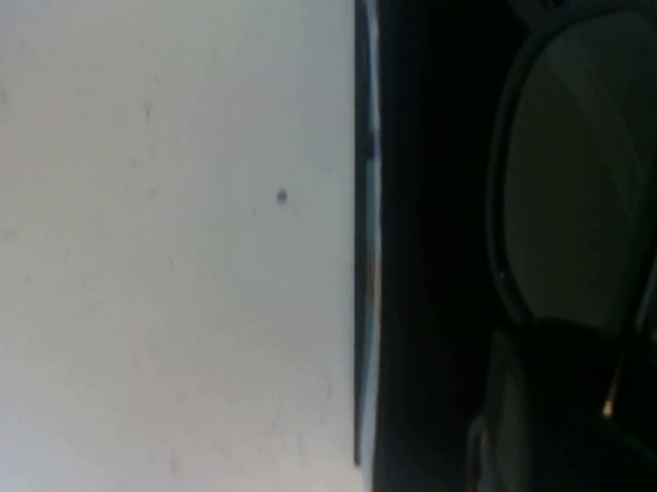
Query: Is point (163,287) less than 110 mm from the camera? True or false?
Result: false
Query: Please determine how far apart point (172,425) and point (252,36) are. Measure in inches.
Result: 4.9 in
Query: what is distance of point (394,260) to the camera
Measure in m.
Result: 0.178 m
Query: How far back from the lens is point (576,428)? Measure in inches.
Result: 3.1 in
